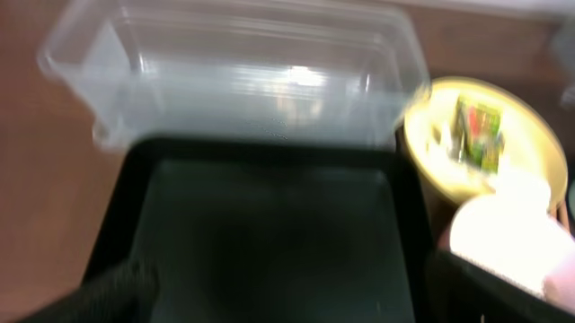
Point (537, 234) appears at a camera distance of 10.3in.
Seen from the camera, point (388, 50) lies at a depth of 12.6in.
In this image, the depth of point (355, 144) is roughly 11.9in.
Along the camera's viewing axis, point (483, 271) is 2.8in out.
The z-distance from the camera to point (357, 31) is 12.7in.
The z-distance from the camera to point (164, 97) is 9.7in.
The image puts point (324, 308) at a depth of 9.6in.
